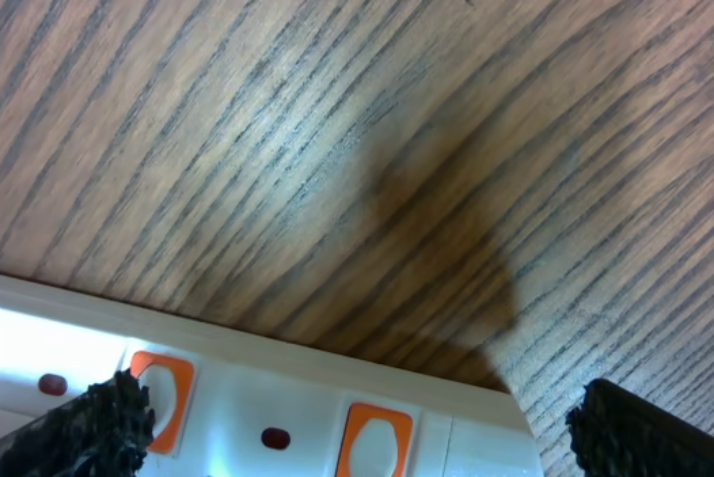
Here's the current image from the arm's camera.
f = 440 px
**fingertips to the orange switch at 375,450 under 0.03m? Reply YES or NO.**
YES

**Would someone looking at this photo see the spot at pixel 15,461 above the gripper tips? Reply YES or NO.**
NO

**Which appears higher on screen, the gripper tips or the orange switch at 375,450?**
the gripper tips

